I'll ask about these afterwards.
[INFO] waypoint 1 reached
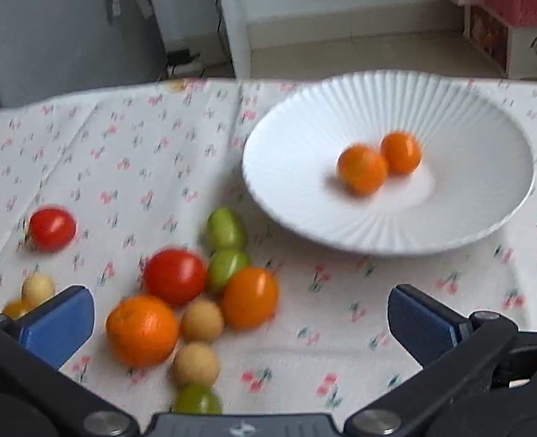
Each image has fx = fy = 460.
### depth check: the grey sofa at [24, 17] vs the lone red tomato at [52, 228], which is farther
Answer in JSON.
{"estimate": "grey sofa"}

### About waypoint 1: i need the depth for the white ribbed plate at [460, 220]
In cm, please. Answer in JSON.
{"estimate_cm": 27.3}

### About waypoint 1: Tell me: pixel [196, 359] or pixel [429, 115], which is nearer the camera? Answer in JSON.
{"estimate": "pixel [196, 359]"}

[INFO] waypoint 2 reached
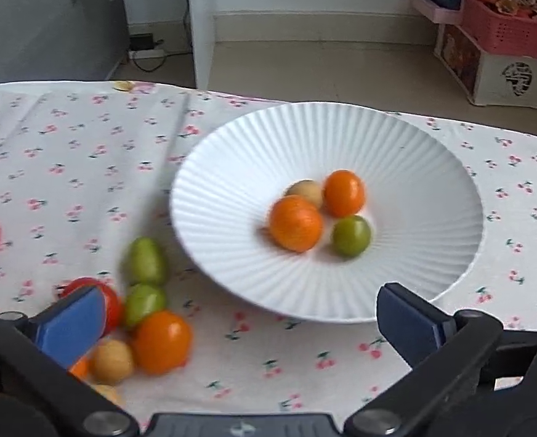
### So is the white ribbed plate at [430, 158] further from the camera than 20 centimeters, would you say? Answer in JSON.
{"estimate": true}

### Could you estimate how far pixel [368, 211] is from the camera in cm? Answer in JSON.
{"estimate_cm": 33.7}

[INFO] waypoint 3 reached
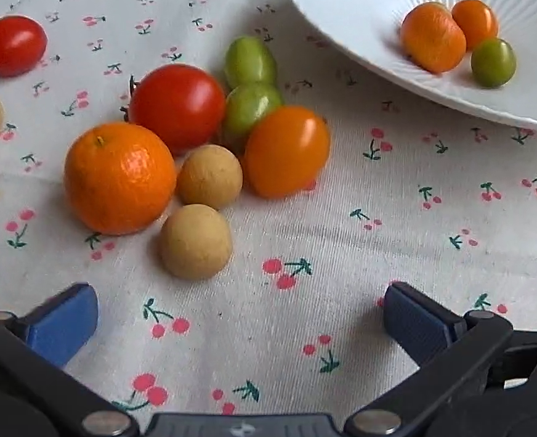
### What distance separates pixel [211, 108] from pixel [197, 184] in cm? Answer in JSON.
{"estimate_cm": 3.2}

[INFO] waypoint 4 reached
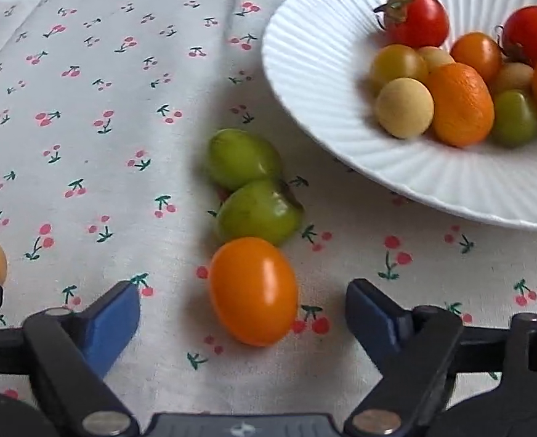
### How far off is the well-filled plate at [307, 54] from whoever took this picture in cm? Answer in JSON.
{"estimate_cm": 21.1}

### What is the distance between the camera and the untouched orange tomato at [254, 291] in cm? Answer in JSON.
{"estimate_cm": 14.1}

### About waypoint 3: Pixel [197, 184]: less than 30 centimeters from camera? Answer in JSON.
{"estimate": true}

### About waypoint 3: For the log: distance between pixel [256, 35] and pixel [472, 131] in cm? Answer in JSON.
{"estimate_cm": 13.9}

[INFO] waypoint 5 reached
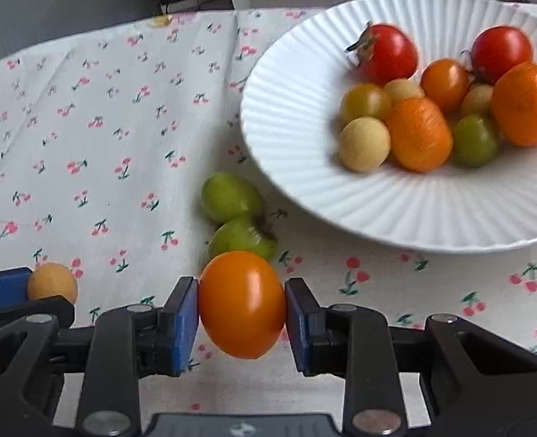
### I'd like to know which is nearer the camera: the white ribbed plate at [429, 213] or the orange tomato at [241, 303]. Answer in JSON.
{"estimate": "orange tomato"}

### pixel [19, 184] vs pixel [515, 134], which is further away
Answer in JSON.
{"estimate": "pixel [19, 184]"}

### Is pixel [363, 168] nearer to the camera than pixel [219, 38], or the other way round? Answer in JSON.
{"estimate": "pixel [363, 168]"}

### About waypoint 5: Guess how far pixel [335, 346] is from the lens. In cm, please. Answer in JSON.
{"estimate_cm": 10.0}

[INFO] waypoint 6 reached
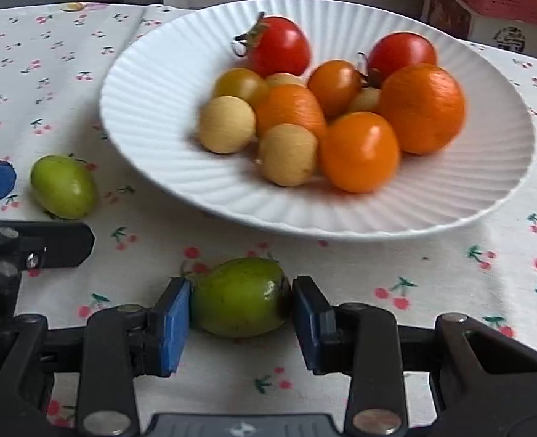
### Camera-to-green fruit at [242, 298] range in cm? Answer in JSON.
{"estimate_cm": 13.2}

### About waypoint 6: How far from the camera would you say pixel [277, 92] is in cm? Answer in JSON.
{"estimate_cm": 20.1}

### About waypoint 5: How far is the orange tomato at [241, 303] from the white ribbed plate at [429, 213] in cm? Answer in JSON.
{"estimate_cm": 10.2}

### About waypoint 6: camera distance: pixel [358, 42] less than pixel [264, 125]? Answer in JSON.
{"estimate": false}

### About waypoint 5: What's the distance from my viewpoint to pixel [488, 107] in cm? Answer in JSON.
{"estimate_cm": 21.7}

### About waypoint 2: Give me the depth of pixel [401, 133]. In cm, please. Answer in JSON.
{"estimate_cm": 35.6}

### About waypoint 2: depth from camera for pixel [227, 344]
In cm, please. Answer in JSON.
{"estimate_cm": 26.6}

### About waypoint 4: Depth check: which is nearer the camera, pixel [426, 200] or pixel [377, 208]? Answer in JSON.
{"estimate": "pixel [426, 200]"}

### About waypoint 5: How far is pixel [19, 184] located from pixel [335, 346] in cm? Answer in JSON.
{"estimate_cm": 28.4}

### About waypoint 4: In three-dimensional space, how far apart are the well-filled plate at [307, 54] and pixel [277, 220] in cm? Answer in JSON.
{"estimate_cm": 9.0}

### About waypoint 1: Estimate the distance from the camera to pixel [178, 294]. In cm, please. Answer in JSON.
{"estimate_cm": 27.0}

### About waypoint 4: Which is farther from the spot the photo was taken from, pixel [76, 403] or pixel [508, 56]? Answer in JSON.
{"estimate": "pixel [508, 56]"}

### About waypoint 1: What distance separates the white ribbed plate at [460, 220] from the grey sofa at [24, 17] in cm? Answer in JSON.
{"estimate_cm": 63.9}

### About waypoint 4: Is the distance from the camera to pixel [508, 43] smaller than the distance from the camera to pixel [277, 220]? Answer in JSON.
{"estimate": false}

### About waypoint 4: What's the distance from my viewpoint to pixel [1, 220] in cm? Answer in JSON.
{"estimate_cm": 19.6}

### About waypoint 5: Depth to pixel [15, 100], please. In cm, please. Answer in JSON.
{"estimate_cm": 38.0}

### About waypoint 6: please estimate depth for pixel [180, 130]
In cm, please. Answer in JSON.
{"estimate_cm": 20.5}

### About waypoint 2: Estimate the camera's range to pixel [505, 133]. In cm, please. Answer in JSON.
{"estimate_cm": 41.6}

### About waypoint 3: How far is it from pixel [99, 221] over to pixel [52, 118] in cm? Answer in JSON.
{"estimate_cm": 8.9}

